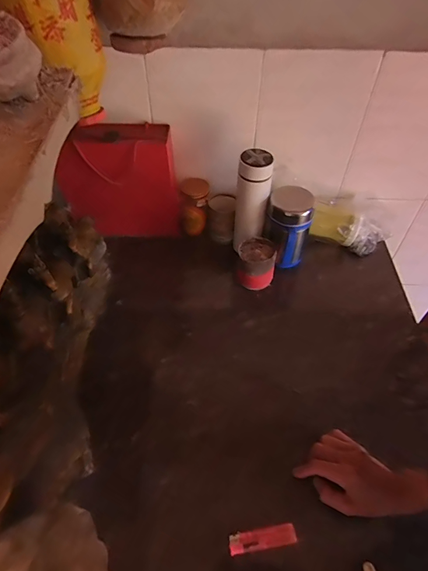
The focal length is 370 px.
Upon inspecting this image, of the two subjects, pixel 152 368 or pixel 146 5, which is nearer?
pixel 146 5

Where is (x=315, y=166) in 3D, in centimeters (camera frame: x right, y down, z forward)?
(21.5, -25.2, 78.6)

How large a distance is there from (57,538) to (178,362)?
29.9 centimetres

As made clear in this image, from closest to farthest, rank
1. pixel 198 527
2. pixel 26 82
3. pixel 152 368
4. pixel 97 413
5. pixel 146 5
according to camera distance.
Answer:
pixel 26 82 → pixel 146 5 → pixel 198 527 → pixel 97 413 → pixel 152 368

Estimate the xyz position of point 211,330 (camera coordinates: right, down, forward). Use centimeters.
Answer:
(-0.5, 8.6, 70.7)

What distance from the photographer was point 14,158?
0.38 m

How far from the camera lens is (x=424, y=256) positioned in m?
1.00

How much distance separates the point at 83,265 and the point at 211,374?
28.9 centimetres

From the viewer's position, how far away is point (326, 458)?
1.713 feet

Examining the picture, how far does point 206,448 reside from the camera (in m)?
0.59

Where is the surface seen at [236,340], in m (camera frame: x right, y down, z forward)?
(0.042, 0.101, 0.691)

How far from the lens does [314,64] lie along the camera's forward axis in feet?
2.08

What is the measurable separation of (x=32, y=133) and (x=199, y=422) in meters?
0.47

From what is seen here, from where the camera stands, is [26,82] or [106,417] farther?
[106,417]

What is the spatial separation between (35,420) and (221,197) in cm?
54.3

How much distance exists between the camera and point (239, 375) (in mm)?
644

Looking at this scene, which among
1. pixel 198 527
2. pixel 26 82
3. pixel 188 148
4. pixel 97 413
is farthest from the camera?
pixel 188 148

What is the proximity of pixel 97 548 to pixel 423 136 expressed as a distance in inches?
36.71

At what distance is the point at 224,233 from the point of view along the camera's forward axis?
82.9cm

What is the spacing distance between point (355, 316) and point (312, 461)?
1.020 ft

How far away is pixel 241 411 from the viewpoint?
616 mm

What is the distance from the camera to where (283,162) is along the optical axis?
30.89 inches
